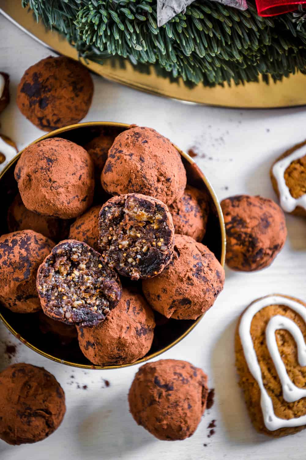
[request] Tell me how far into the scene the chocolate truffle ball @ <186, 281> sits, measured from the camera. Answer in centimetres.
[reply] 22.5 cm
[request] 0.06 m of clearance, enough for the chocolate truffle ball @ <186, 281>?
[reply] yes
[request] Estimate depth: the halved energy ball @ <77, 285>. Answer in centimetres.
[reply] 22.2 cm
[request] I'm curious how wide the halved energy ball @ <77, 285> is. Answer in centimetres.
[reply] 3.0 cm
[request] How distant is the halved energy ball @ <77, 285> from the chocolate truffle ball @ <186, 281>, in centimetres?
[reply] 3.9 cm
